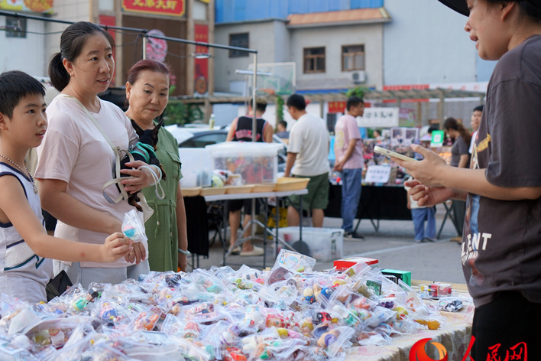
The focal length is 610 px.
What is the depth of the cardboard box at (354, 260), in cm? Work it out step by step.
Endpoints: (334, 267), (376, 259)
Physical size ~ 18.3 cm
Apparent size = sqrt((376 - 334)**2 + (267 - 259)**2) = 43 px
Distance from the camera = focal length * physical size / apparent size = 610 * 18.3 / 43 = 259.6 cm
